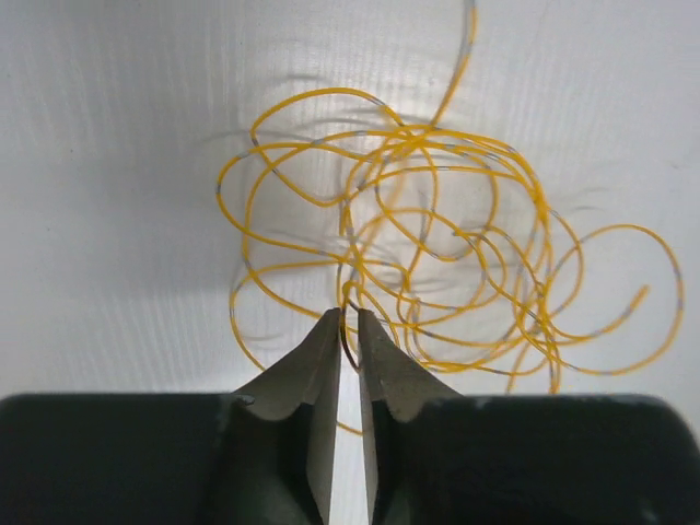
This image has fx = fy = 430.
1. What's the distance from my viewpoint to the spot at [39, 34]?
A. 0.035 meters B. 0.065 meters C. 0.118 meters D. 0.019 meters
C
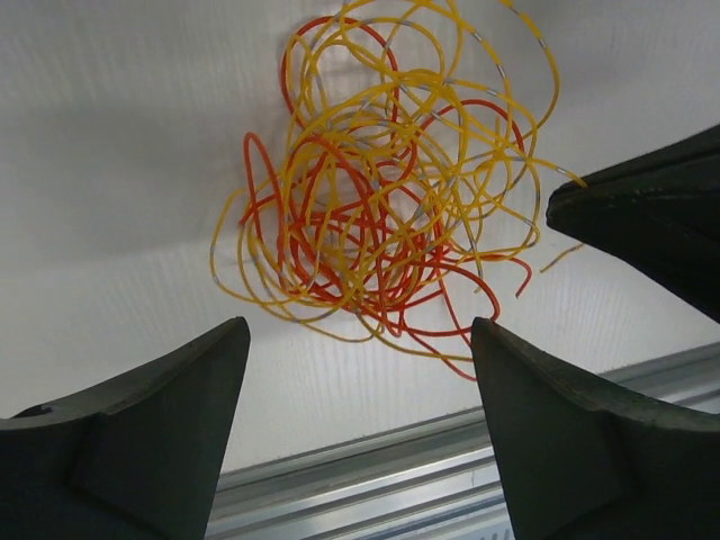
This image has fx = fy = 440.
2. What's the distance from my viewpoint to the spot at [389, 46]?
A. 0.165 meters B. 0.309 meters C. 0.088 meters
A
